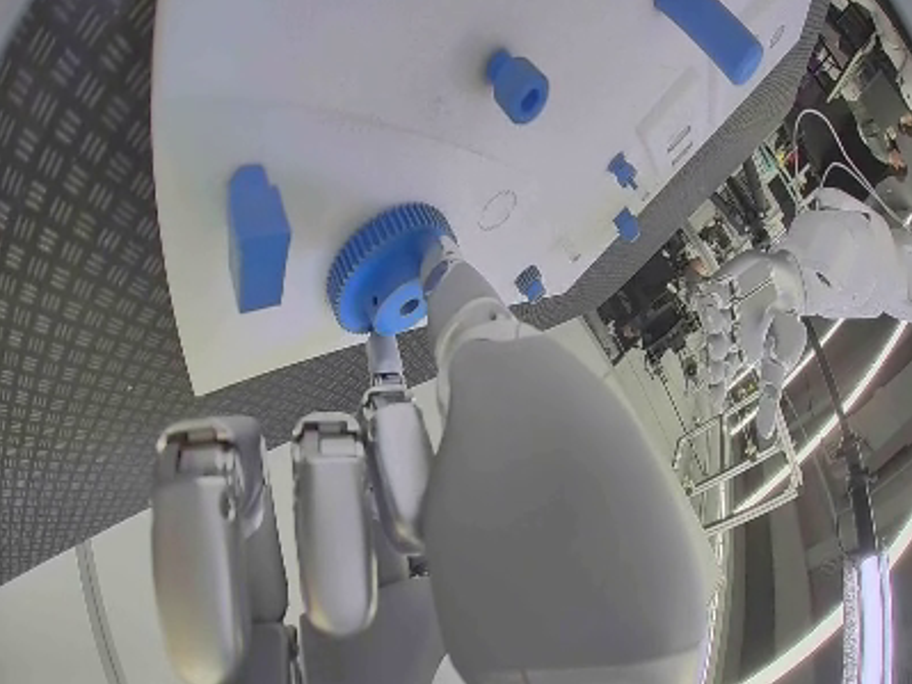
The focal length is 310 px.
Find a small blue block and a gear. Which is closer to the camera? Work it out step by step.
Small blue block: pixel (259, 234), depth ≈ 5.8 cm
Gear: pixel (387, 271), depth ≈ 12.3 cm
Comparison: 5.8 < 12.3
Answer: small blue block
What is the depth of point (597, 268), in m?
0.412
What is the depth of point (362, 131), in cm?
8.0
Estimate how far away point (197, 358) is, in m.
0.107
